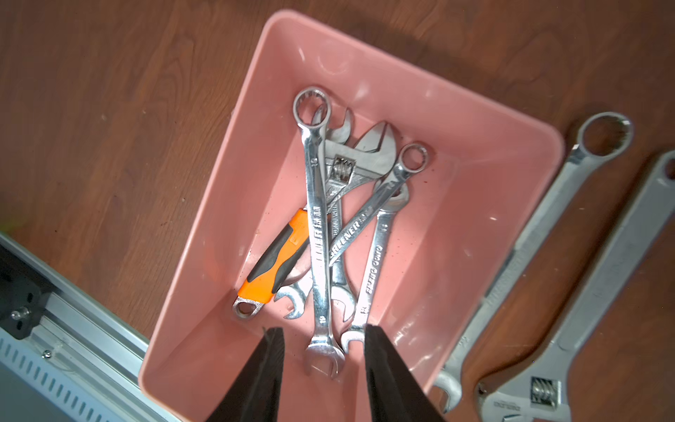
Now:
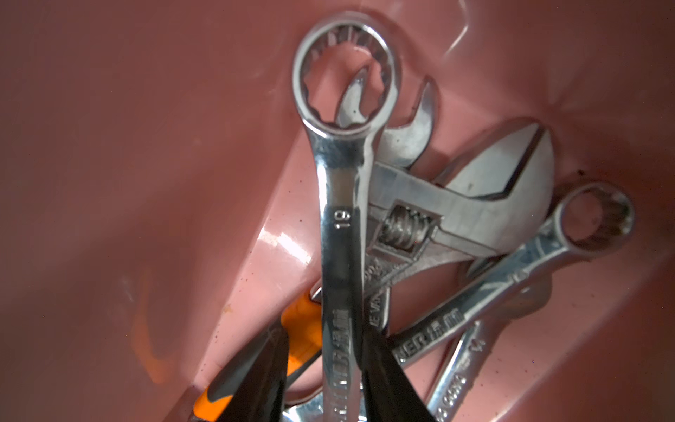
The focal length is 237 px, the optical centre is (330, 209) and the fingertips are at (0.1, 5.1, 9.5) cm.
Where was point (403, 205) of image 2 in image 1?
[339, 157]
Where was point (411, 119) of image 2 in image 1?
[342, 124]
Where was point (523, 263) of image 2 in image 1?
[392, 181]
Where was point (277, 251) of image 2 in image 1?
[284, 194]
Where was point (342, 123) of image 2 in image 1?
[312, 124]
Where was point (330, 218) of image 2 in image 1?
[309, 162]
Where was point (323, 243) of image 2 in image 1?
[305, 175]
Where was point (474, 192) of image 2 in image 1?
[366, 149]
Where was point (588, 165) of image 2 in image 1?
[414, 138]
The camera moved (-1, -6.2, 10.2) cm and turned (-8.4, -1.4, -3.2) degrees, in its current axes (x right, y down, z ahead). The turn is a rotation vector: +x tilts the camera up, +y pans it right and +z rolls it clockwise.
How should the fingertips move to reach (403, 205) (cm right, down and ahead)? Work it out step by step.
Same point in image 1: (339, 157)
Lens distortion: small, but non-square pixels can throw off triangulation
Depth by eye: about 8.1 cm
Right of the camera = (x - centre x) * depth / focal length = (403 - 330) * 8.1 / 237 = 2.5 cm
Down from the camera = (y - centre y) * depth / focal length = (205 - 209) * 8.1 / 237 = -0.1 cm
From the fingertips = (right, down, depth) - fingertips = (2.5, -0.1, 8.1) - (0.1, 5.1, 9.5) = (2.4, -5.2, -1.4) cm
If I closed now, would that point be between the fingertips? no
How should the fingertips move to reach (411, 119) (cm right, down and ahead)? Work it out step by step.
Same point in image 1: (342, 124)
Lens distortion: small
With the camera's turn undone = (342, 124) rotated by (8.4, 1.4, 3.2) degrees = (355, 83)
Disparity in x = 355 - 411 = -56 px
Pixels from centre = 355 - 330 = 25 px
Depth = (focal length * move right - pixels from centre * move ahead) / disparity = (237 * (-1) - 25 * 10.2) / (-56) = (-237 - 255) / (-56) = -492 / (-56) = 8.8 cm
Right of the camera: about 3.0 cm
Down from the camera: about -3.1 cm
From the fingertips = (right, down, depth) - fingertips = (3.0, -3.1, 8.8) - (0.1, 5.1, 9.5) = (2.9, -8.2, -0.7) cm
If I closed now, would that point be between the fingertips? no
